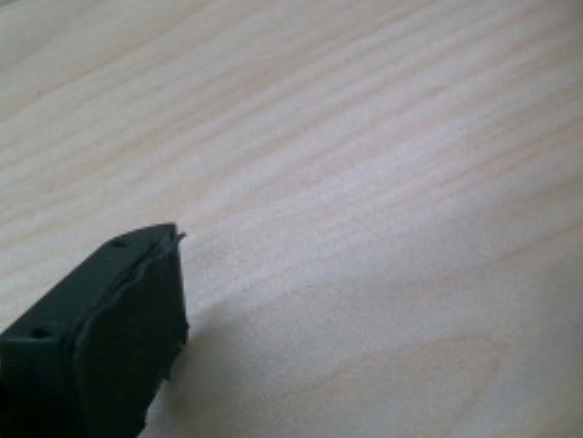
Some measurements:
the spot at (406, 47) camera depth (cm): 14
the spot at (11, 103) z-depth (cm): 14
measured depth of the spot at (337, 39) (cm): 14
est. distance the spot at (406, 47) to the spot at (337, 39) (cm): 2
depth at the spot at (131, 222) (cm): 12
true distance the spot at (367, 182) to the spot at (131, 222) (cm): 5
depth at the spot at (204, 380) (cm): 10
the spot at (367, 182) observed depth (cm): 12
